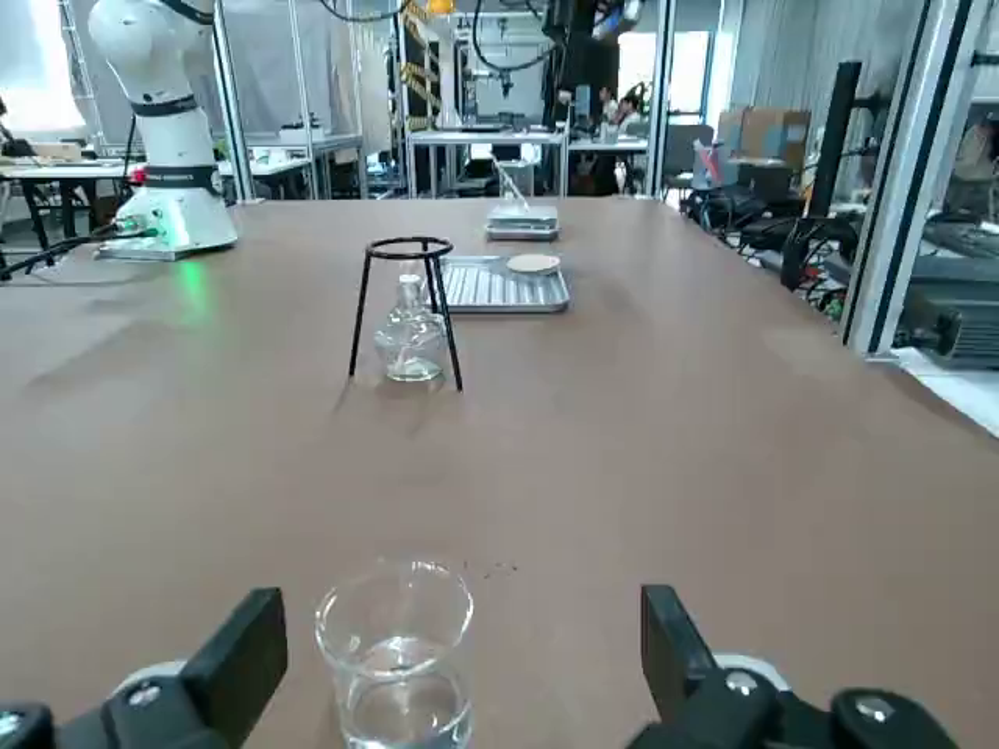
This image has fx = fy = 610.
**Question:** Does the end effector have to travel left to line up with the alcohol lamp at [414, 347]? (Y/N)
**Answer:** Y

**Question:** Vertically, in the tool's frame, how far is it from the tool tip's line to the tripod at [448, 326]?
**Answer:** Up: 54 millimetres

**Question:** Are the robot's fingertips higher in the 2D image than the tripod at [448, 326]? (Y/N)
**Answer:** N

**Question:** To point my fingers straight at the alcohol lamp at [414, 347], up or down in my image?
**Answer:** Up

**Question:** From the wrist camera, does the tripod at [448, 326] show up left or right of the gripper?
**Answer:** Left

